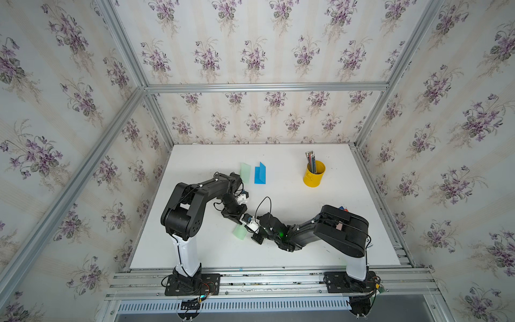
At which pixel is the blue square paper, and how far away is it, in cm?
(260, 175), 103.2 cm
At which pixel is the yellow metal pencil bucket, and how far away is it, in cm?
(310, 179), 97.0 cm
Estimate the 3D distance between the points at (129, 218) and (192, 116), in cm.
59.6
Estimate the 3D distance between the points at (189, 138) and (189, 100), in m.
0.27
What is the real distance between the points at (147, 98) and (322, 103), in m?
0.91
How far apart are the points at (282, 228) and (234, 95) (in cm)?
71.1
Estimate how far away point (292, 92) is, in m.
1.02
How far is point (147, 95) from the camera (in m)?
0.96
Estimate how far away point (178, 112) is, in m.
1.10
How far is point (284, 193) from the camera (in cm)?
103.5
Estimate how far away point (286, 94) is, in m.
1.03
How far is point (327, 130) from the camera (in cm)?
121.2
